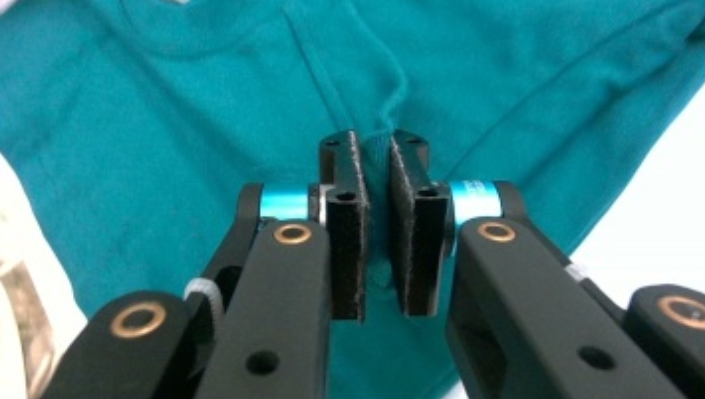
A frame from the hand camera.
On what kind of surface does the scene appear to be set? A plain white surface.
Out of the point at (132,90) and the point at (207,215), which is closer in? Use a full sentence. Between the point at (132,90) and the point at (207,215), the one that comes first in depth is the point at (207,215).
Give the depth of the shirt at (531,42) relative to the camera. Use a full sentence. Judging by eye, the shirt at (531,42) is 0.132 m from the camera.
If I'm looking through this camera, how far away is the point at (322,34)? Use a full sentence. Looking through the camera, the point at (322,34) is about 0.170 m away.
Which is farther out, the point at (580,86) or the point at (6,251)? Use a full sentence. As for the point at (580,86) and the point at (6,251), the farther away is the point at (6,251).
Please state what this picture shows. The picture shows a black two-jawed robotic gripper positioned over a teal fabric garment, with a fold of the cloth between its jaws.
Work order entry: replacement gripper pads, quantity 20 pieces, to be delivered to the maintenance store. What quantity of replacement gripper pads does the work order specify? The work order specifies 20 pieces.
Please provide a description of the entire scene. A teal garment is spread out across most of the view, with white visible at its sides. In the foreground, a black gripper with copper-coloured rings at its joints and light blue bands near its jaws reaches towards the cloth. A raised fold of the fabric lies between the two jaws.
